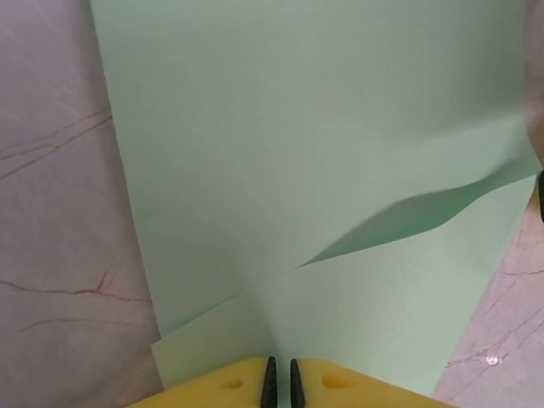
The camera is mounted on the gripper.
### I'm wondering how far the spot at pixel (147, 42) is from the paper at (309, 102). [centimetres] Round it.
3 centimetres

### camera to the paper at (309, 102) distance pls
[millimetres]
88 millimetres

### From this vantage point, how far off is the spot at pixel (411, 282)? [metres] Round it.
0.11 metres

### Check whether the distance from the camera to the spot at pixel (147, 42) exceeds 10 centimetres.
No

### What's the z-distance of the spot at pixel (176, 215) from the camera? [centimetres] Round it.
8 centimetres

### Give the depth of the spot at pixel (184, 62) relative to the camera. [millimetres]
77 millimetres

